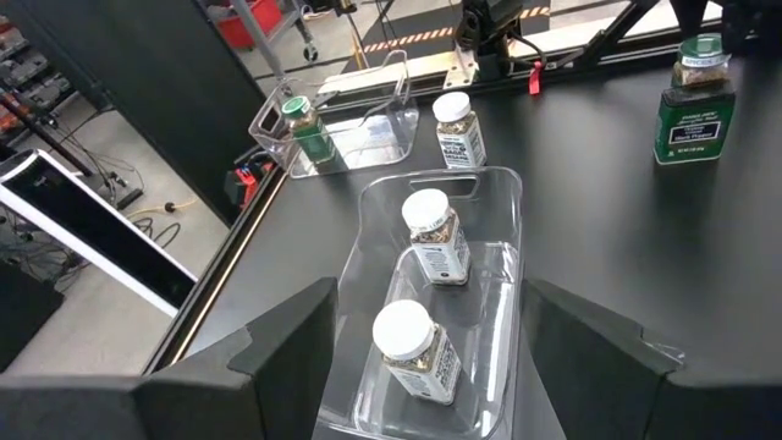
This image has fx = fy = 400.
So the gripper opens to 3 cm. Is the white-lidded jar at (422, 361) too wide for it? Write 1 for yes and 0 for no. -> 1
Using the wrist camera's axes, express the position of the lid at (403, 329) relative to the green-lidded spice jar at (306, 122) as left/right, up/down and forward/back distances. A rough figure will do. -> 15 cm to the right, 24 cm down and 33 cm back.
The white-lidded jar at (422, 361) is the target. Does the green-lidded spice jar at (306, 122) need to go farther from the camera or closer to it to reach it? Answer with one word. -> Closer.
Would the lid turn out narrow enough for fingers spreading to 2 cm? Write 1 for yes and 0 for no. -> 0
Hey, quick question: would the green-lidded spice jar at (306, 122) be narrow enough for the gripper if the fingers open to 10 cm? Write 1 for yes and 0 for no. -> 1
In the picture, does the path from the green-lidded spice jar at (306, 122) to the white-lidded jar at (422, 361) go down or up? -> Down.
